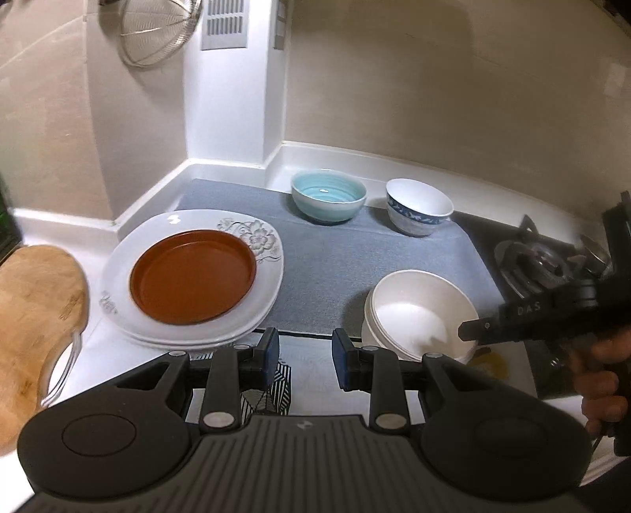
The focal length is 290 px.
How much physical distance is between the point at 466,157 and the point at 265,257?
20.07 inches

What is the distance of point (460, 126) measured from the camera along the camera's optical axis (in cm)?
50.9

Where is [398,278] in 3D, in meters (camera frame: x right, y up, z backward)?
(0.098, -0.013, -0.303)

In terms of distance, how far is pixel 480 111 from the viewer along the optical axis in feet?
1.566

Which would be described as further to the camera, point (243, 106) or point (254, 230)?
point (243, 106)

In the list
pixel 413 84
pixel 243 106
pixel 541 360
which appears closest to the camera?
pixel 541 360

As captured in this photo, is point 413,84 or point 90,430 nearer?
point 90,430

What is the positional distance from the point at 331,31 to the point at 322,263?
0.451 m

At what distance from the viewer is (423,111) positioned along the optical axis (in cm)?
50.9

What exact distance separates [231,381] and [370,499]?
2.06 inches

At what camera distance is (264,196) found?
0.484 metres

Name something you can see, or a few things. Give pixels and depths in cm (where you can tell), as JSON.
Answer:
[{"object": "wire strainer", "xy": [157, 31]}, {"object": "wooden cutting board", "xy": [35, 308]}, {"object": "brown plate", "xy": [193, 276], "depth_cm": 32.0}]

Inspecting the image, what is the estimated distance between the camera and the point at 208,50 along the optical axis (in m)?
0.358

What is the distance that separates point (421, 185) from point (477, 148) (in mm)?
218

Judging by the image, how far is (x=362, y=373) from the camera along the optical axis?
100mm

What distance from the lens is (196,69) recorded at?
1.244ft

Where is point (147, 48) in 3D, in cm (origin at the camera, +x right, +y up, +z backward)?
(-20.2, 27.4, -25.1)

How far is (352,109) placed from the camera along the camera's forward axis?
1.745 ft
